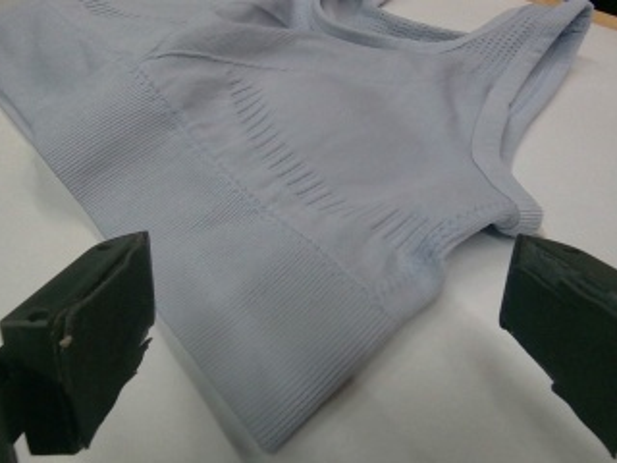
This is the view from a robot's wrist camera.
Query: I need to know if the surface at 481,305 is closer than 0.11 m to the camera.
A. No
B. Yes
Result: A. No
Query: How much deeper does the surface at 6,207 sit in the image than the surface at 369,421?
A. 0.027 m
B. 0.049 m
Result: B. 0.049 m
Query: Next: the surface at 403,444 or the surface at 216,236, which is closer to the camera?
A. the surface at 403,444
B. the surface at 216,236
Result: A. the surface at 403,444
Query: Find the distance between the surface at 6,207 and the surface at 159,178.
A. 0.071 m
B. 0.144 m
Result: A. 0.071 m
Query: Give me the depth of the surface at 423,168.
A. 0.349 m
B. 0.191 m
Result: B. 0.191 m
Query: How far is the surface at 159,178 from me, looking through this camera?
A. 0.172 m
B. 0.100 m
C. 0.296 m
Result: A. 0.172 m
